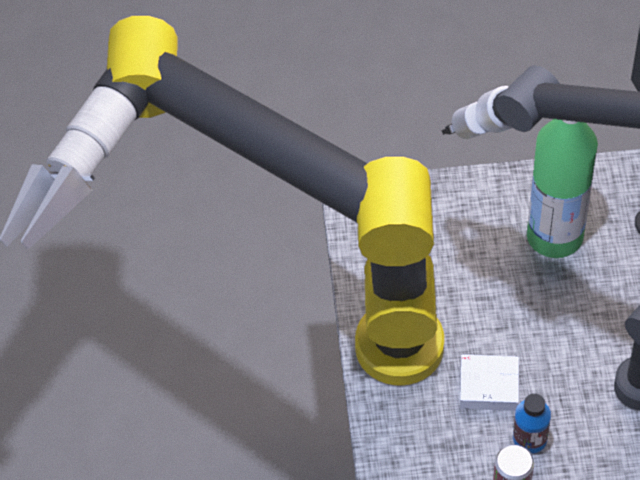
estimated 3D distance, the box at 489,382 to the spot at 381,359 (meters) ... 0.16
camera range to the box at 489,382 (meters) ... 2.79
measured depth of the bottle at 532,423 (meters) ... 2.69
